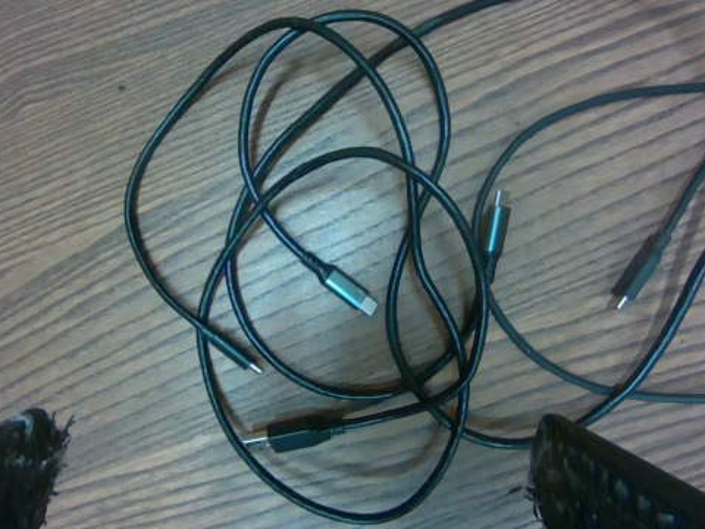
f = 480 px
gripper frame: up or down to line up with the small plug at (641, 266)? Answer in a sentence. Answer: Move the gripper down.
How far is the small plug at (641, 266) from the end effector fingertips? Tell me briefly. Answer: 20.0 centimeters.
